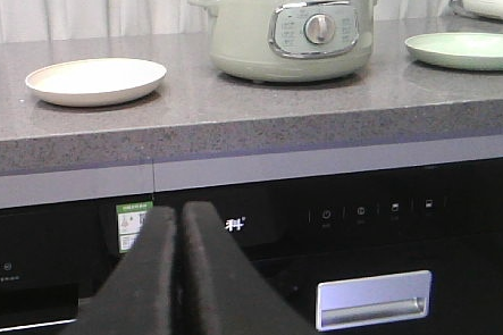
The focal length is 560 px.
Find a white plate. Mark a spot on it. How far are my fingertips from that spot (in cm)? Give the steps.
Where the fingertips would meet: pixel (176, 242), depth ≈ 12.0 cm
White plate: pixel (92, 82), depth ≈ 82.8 cm
Ahead = object depth - fingertip depth = 82.8 - 12.0 = 70.8 cm
Right of the fingertips ≈ -12.2 cm
Down from the fingertips ≈ -5.9 cm
Straight-line distance = sqrt(ahead^2 + right^2 + down^2) = sqrt(70.8^2 + (-12.2)^2 + (-5.9)^2) = 72.1 cm
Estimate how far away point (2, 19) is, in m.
1.21
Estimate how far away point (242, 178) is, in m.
0.69
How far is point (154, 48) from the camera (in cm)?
110.1
